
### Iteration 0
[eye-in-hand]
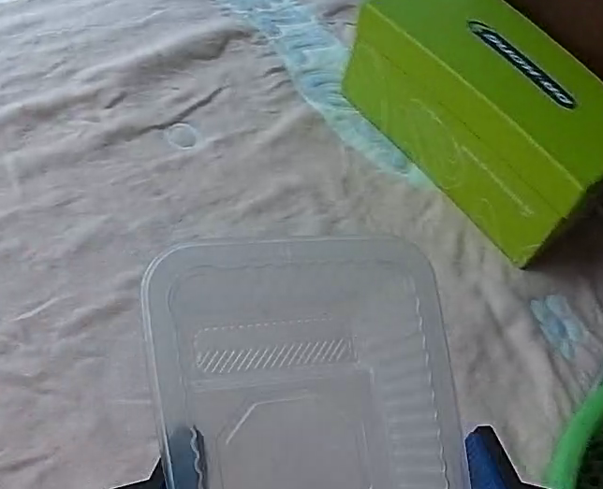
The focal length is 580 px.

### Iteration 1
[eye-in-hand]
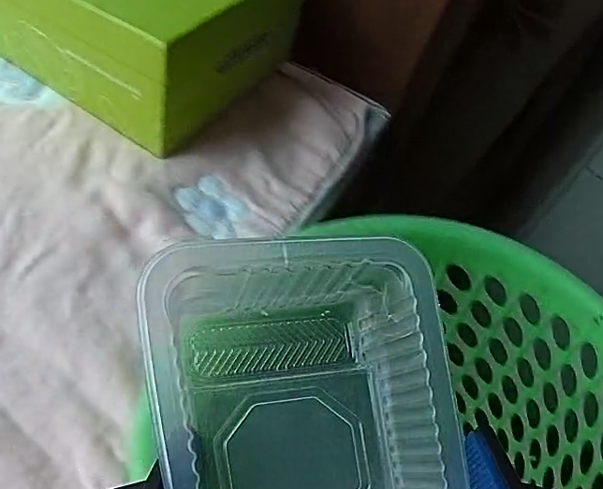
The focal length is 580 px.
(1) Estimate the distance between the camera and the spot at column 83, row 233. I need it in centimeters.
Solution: 29.2
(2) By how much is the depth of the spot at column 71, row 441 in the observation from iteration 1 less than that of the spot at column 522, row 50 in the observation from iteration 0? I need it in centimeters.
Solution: 17.2
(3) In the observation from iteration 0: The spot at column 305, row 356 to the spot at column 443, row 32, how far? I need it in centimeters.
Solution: 32.5
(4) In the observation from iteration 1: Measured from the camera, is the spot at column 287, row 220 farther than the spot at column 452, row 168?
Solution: no
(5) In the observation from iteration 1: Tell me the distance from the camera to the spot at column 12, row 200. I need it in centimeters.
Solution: 29.5
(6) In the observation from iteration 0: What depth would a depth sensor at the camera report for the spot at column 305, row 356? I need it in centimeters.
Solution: 13.4
